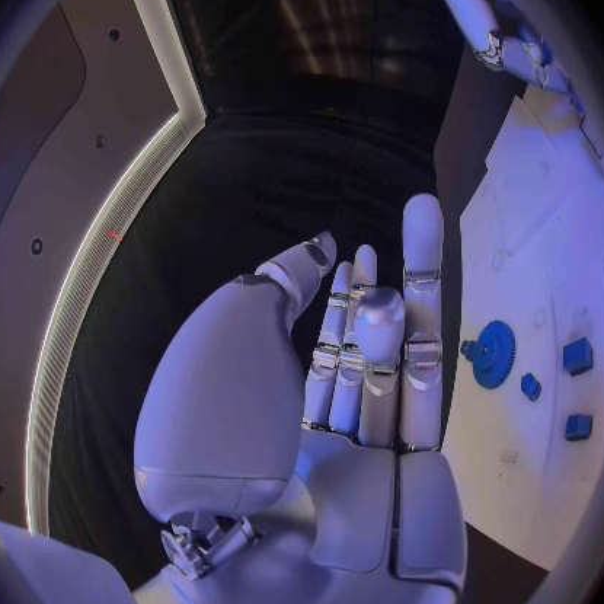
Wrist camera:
- closer to camera (the spot at (122, 405) vs the spot at (168, 251)): The spot at (122, 405).
- closer to camera (the spot at (444, 185) vs the spot at (246, 144)): The spot at (444, 185).
- closer to camera (the spot at (127, 335) vs the spot at (131, 205)): The spot at (127, 335).
- depth to the spot at (131, 213): 1058 mm.
- straight-line distance the spot at (131, 205) to the spot at (168, 251): 707 mm.
- the spot at (444, 185) distance from the spot at (131, 213): 1759 mm.
- 3D dist the spot at (127, 335) to the spot at (122, 405): 271 mm.
